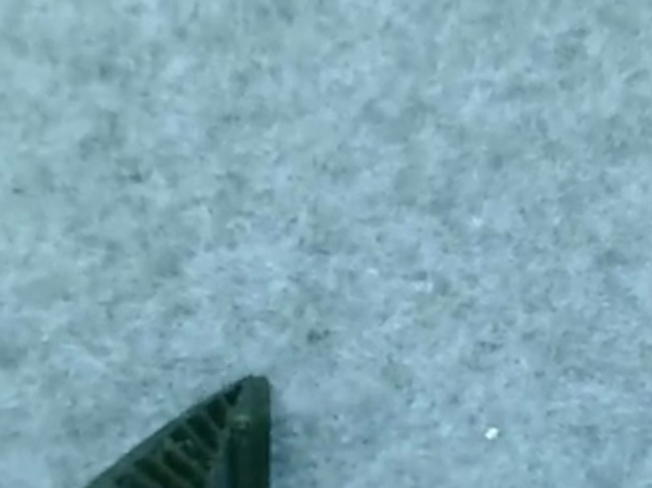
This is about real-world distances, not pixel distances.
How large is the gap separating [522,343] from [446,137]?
3.6 centimetres

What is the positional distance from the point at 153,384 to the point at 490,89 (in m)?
0.073

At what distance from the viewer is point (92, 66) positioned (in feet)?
0.384

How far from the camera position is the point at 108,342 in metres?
0.118

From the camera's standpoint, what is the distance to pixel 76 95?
0.384 ft

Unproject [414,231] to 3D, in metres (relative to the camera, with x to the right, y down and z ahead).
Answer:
(0.015, -0.002, 0.120)

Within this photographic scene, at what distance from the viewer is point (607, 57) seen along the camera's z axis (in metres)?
0.121

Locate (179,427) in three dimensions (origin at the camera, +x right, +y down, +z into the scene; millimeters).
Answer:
(-21, 27, 105)

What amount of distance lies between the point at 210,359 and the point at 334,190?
0.113 feet

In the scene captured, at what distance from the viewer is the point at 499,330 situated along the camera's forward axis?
0.120 m

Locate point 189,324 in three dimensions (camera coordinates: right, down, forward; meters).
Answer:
(-0.022, 0.013, 0.118)

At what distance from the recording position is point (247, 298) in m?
0.119

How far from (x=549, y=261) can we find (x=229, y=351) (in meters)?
0.055

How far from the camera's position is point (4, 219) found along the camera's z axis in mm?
117

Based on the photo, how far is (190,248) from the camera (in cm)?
11.8

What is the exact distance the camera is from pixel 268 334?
11.9cm

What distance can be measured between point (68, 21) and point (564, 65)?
0.080m

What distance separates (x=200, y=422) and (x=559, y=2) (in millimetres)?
88
